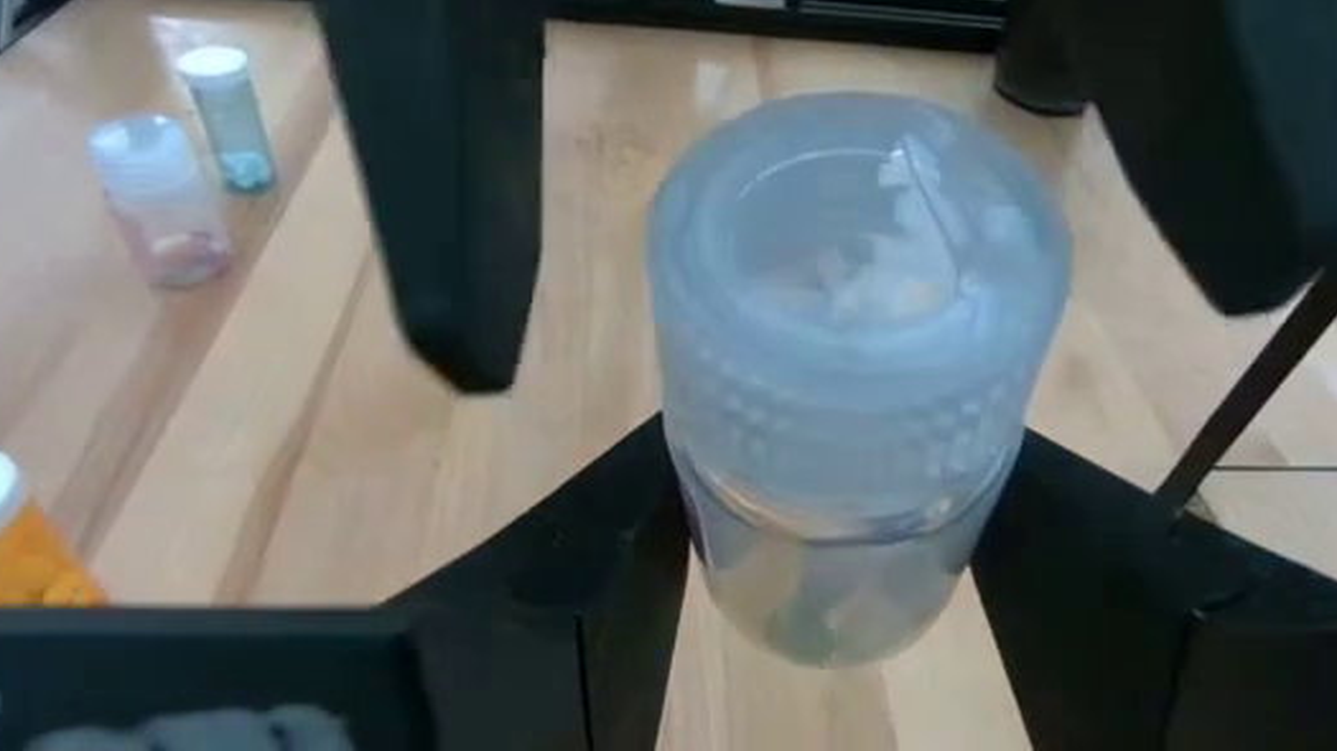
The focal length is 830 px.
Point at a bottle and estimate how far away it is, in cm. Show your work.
Position in the image: (161, 202)
Endpoints: (125, 120), (197, 283)
Size in the image = sqrt((197 - 125)**2 + (283 - 120)**2) = 178 px
Real size ~ 6.7 cm
Distance from the camera = focal length * real size / size in the image = 830 * 6.7 / 178 = 31.2 cm
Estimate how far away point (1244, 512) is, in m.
0.250
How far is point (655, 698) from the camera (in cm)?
8.4
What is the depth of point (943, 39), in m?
0.584
